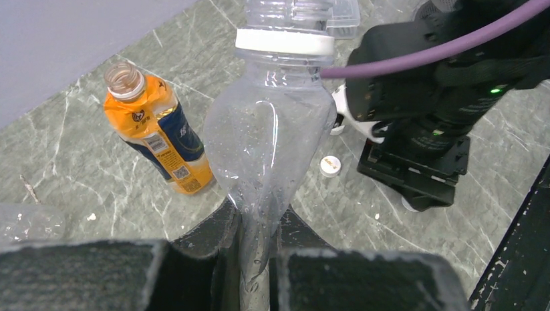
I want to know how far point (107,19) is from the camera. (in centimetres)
53.5 centimetres

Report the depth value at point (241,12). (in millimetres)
616 millimetres

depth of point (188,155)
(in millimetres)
344 millimetres

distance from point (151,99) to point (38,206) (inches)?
11.3 inches

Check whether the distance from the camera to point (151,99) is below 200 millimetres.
No

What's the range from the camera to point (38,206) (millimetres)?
399 millimetres

